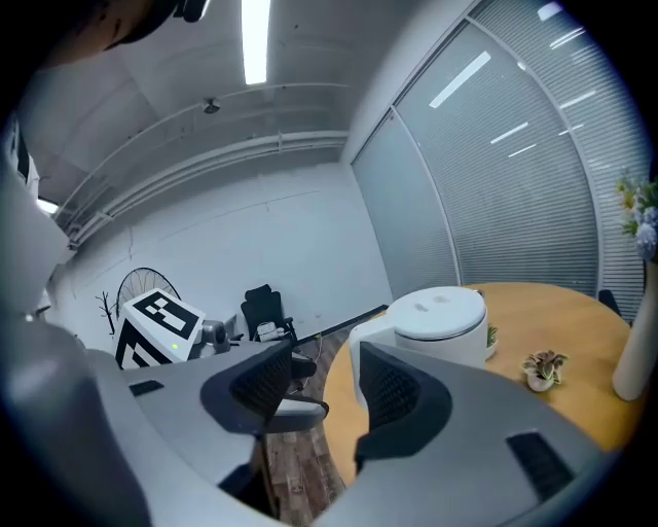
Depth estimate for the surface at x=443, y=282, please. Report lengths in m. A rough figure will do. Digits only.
1.2
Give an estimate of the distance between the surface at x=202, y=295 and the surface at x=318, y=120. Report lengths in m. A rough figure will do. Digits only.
3.1
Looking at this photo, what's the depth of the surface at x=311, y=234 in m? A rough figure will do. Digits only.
2.1
